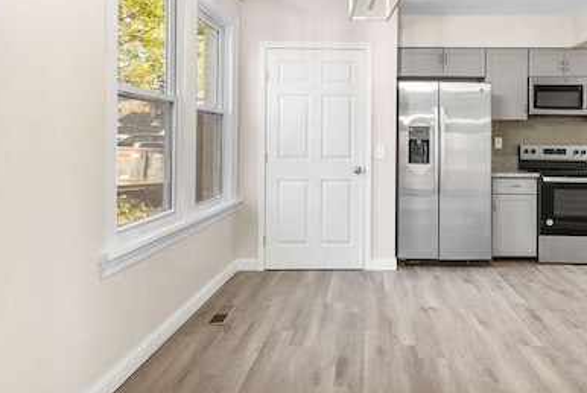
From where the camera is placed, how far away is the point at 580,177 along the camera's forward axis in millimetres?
4094

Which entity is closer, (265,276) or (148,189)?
(148,189)

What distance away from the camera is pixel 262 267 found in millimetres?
4363

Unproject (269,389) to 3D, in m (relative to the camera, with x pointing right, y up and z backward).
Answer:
(-0.09, -0.88, -2.30)

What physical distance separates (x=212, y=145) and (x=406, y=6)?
2.24 metres

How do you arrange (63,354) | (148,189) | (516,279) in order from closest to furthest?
(63,354) < (148,189) < (516,279)

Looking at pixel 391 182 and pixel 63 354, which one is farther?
pixel 391 182

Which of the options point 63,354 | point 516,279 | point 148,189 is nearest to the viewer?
point 63,354

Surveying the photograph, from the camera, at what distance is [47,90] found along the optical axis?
1.82 metres

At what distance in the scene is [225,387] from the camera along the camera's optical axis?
2342 mm

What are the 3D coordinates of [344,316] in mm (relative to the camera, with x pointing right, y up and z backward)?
(356, -783, -3167)

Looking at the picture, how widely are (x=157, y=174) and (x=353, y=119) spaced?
73.0 inches

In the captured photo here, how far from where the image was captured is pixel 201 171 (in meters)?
3.77

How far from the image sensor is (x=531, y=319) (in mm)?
2930

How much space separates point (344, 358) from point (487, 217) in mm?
2361

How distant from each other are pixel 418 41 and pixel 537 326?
116 inches

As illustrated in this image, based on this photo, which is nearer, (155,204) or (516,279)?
(155,204)

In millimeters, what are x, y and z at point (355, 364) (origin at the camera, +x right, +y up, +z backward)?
(332, -857, -2472)

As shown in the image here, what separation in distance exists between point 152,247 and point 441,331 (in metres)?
1.74

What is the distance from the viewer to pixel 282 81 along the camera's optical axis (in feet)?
13.7

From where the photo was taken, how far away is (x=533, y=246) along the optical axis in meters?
4.31

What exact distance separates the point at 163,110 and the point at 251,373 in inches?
63.6

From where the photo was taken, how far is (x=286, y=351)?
2.68 metres
